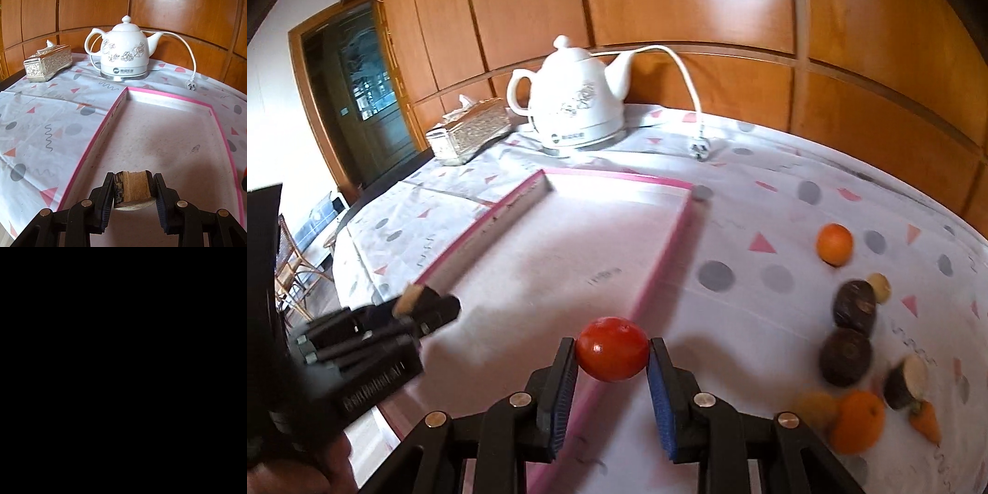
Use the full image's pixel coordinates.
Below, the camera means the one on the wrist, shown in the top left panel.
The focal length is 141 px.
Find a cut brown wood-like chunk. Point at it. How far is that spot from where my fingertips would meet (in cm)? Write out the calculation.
Where the fingertips would meet: at (132, 175), depth ~ 13.1 cm
Cut brown wood-like chunk: at (132, 191), depth ~ 9.3 cm
Ahead = object depth - fingertip depth = 9.3 - 13.1 = -3.8 cm
Right of the fingertips ~ 0.0 cm
Down from the fingertips ~ 0.2 cm
Distance = sqrt(ahead**2 + right**2 + down**2) = sqrt((-3.8)**2 + 0.0**2 + 0.2**2) = 3.8 cm
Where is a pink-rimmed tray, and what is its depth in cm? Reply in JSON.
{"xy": [215, 121], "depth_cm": 23.1}
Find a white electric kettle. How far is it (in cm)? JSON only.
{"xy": [124, 53], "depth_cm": 32.3}
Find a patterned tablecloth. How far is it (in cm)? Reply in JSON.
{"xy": [32, 126], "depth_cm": 22.5}
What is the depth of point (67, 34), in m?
0.481
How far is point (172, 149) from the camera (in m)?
0.204
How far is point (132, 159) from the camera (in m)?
0.186
